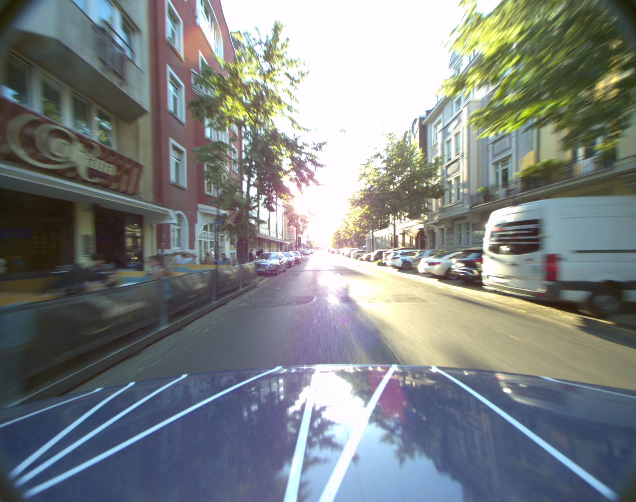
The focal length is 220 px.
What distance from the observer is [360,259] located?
31357 mm

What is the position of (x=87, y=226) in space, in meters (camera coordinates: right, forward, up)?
(-7.53, 7.27, 0.87)

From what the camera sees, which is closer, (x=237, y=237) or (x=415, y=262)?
(x=237, y=237)

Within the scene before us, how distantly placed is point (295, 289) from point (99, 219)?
28.0 ft

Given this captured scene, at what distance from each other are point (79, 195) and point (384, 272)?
15.8 m

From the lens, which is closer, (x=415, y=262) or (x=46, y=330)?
(x=46, y=330)

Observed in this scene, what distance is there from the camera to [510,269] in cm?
553

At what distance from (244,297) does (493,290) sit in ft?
25.3

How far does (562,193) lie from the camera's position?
10.7 metres

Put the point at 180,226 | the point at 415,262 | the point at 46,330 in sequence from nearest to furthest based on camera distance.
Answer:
the point at 46,330 < the point at 180,226 < the point at 415,262

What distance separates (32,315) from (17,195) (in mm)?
5985

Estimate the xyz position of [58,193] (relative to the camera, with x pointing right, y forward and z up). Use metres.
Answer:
(-6.41, 5.50, 1.48)

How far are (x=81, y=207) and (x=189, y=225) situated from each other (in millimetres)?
5850

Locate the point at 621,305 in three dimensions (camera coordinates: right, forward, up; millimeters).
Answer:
(6397, 4730, -1099)

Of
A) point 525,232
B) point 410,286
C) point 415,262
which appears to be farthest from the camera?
point 415,262

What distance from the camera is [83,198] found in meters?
6.08

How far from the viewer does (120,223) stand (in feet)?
30.9

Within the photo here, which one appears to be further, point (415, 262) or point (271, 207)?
point (415, 262)

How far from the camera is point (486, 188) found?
53.0 feet

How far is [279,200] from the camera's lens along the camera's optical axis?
10248 millimetres

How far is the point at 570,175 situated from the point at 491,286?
987 cm

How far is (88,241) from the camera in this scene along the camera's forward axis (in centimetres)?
728

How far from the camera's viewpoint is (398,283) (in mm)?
11104
